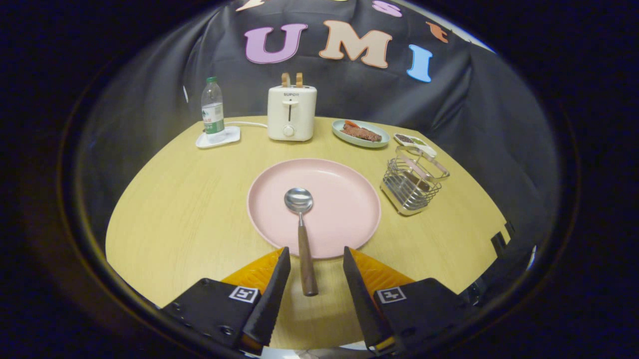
Between the toaster seen at column 291, row 113 and the plate seen at column 344, row 210, how far is it? [centimeters]
28.9

Between the round wooden table seen at column 190, row 210 and the spoon seen at column 300, row 234, how far is it? [centimeters]
20.6

Between the holder seen at column 413, row 186 and the bottle seen at column 212, row 110, how far is it? [centimeters]
50.7

Between the spot at column 320, row 69 and the spot at column 215, row 241, how far is it? [centimeters]
81.3

